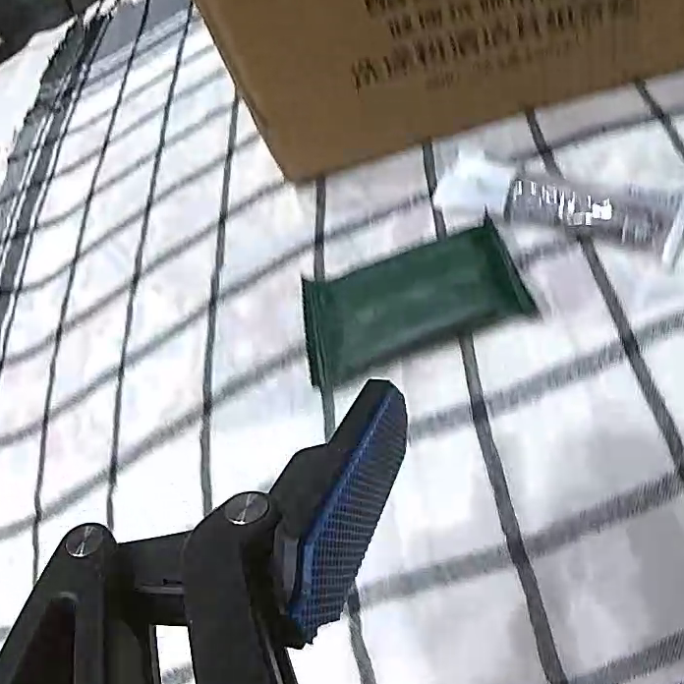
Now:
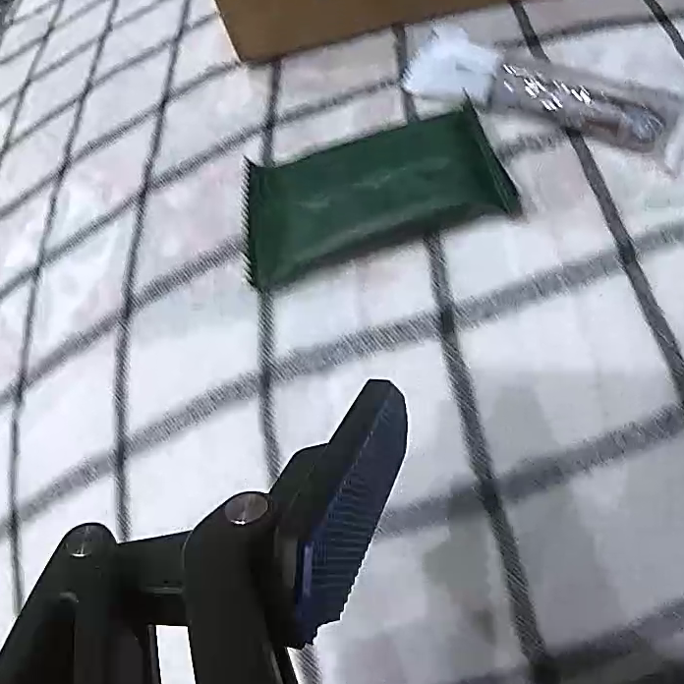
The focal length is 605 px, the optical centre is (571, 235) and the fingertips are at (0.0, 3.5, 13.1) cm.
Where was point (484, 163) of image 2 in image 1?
[504, 272]
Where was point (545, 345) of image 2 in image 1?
[562, 425]
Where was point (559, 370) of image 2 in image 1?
[573, 445]
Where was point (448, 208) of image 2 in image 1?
[477, 313]
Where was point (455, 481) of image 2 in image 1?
[488, 540]
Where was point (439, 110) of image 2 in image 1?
[465, 225]
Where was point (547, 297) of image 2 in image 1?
[562, 385]
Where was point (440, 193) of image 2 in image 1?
[469, 300]
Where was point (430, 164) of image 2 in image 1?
[460, 275]
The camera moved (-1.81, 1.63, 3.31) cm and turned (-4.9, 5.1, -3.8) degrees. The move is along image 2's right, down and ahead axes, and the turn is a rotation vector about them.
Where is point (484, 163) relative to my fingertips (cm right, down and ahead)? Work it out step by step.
Same point in image 1: (504, 272)
Lens distortion: small
With the camera's turn undone = (504, 272) rotated by (4.9, -5.1, 3.8) degrees = (448, 214)
Disparity in y = 214 - 163 = 51 px
Pixels from centre = 214 - 235 = -21 px
Depth = (focal length * move down - pixels from centre * move ahead) / disparity = (605 * 1.63 - (-21) * 3.31) / 51 = (986.15 - (-69.51)) / 51 = 1055.66 / 51 = 20.7 cm
Right of the camera = (x - centre x) * depth / focal length = (484 - 571) * 20.7 / 605 = -3.0 cm
Down from the camera = (y - centre y) * depth / focal length = (163 - 235) * 20.7 / 605 = -2.5 cm
Offset = (right, down, depth) - fingertips = (-3.0, -2.5, 20.7) - (0.0, 3.5, 13.1) = (-3.0, -6.0, 7.6) cm
If I closed now, would that point be between the fingertips? no
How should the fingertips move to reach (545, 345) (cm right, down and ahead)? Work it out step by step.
Same point in image 1: (562, 425)
Lens distortion: small
With the camera's turn undone = (562, 425) rotated by (4.9, -5.1, 3.8) degrees = (498, 368)
Disparity in x = 498 - 545 = -47 px
Pixels from centre = 498 - 571 = -73 px
Depth = (focal length * move right - pixels from centre * move ahead) / disparity = (605 * (-1.81) - (-73) * 3.31) / (-47) = (-1095.05 - (-241.63)) / (-47) = -853.42 / (-47) = 18.2 cm
Right of the camera = (x - centre x) * depth / focal length = (545 - 571) * 18.2 / 605 = -0.8 cm
Down from the camera = (y - centre y) * depth / focal length = (345 - 235) * 18.2 / 605 = 3.3 cm
Offset = (right, down, depth) - fingertips = (-0.8, 3.3, 18.2) - (0.0, 3.5, 13.1) = (-0.8, -0.2, 5.1) cm
If I closed now, would that point be between the fingertips? no
